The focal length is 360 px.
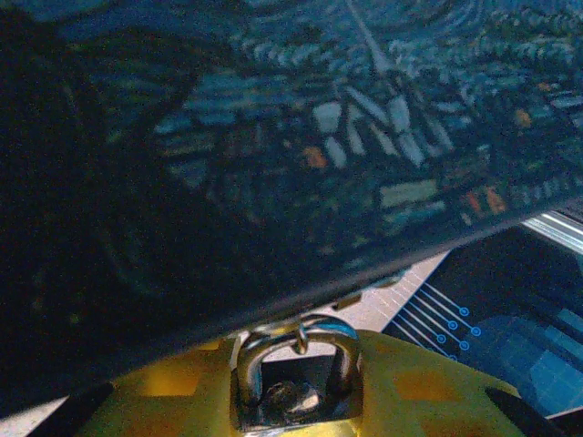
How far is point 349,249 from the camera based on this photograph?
5.5 centimetres

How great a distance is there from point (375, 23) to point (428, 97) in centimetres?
1.7

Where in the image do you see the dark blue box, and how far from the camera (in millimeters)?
[273,137], 57 millimeters

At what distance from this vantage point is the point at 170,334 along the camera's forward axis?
0.155 feet

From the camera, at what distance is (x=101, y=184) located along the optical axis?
0.163 feet

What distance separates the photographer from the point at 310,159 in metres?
0.06

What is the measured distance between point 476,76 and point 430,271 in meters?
0.74

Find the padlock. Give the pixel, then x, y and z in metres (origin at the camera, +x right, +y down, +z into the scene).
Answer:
[296, 378], at (0.001, 0.037, 0.082)

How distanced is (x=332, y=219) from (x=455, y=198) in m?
0.02

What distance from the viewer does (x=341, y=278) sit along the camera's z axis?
0.178ft

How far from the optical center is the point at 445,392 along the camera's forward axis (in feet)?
0.22

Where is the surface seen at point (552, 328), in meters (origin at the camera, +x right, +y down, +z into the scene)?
(0.490, 0.207, 0.658)

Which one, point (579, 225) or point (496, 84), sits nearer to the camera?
point (496, 84)

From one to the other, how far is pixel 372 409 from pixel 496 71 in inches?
2.72

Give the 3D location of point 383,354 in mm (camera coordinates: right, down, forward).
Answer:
(20, 29, 75)

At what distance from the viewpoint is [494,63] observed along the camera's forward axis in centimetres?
7.0

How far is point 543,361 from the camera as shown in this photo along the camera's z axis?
25.21 inches

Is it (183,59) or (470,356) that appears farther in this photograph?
(470,356)

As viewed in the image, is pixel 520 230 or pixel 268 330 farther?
pixel 520 230
